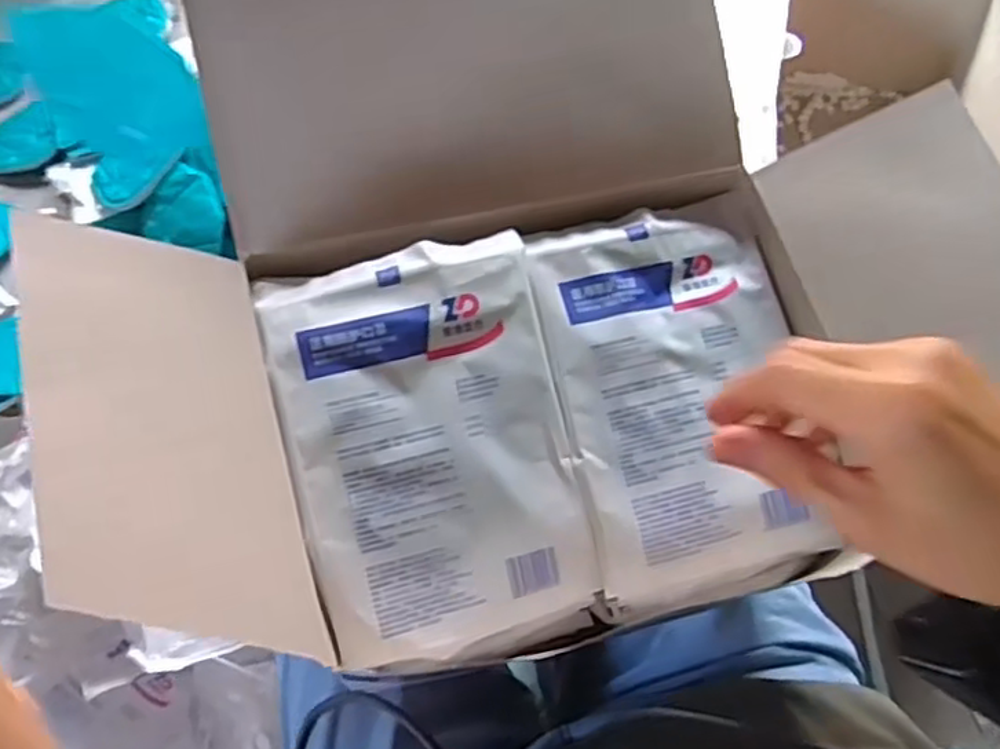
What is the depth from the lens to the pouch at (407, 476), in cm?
37.8
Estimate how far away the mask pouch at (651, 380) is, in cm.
40.7
